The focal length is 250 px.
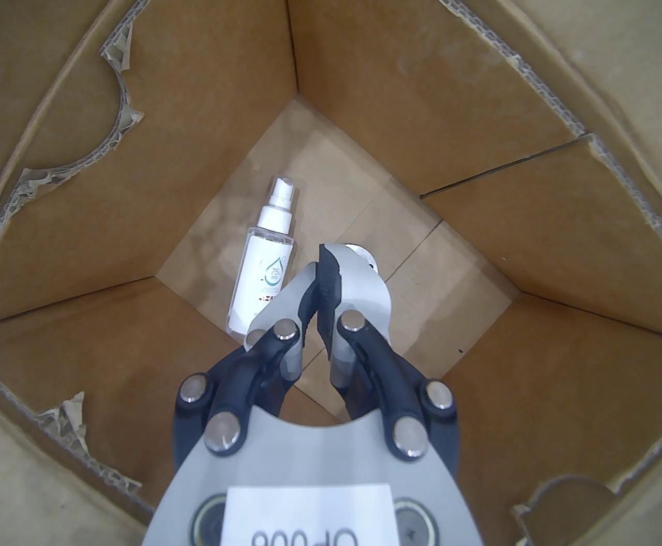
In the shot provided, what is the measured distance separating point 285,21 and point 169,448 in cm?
24.2

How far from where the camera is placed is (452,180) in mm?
164

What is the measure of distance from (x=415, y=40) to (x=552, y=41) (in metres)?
0.047

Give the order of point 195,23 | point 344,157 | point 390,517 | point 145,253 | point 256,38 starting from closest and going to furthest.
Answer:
point 390,517 → point 195,23 → point 256,38 → point 145,253 → point 344,157

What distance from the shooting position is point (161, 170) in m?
0.139

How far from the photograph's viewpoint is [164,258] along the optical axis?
0.223m

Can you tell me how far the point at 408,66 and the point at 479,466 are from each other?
24.9cm

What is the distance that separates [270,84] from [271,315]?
16.1cm

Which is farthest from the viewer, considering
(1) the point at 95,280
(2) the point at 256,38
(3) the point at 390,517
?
(1) the point at 95,280

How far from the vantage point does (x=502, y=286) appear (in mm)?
240

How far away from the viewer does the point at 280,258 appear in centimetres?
19.9

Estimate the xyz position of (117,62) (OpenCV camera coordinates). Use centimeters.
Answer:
(-7.1, -7.1, 7.9)

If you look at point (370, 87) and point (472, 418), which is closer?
point (370, 87)

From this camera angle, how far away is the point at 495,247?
0.675 feet

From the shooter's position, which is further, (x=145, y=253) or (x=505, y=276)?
(x=505, y=276)

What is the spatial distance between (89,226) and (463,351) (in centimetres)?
31.1

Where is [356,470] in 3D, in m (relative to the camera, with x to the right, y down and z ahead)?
(0.007, 0.045, 0.053)

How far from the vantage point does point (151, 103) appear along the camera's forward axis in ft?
0.339

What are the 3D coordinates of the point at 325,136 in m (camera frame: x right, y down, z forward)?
(0.002, -0.114, 0.219)

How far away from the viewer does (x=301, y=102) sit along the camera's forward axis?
0.213 meters

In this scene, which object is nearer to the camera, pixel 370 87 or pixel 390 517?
pixel 390 517

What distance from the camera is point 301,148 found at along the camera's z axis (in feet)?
0.725

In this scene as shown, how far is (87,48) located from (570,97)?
0.520 ft
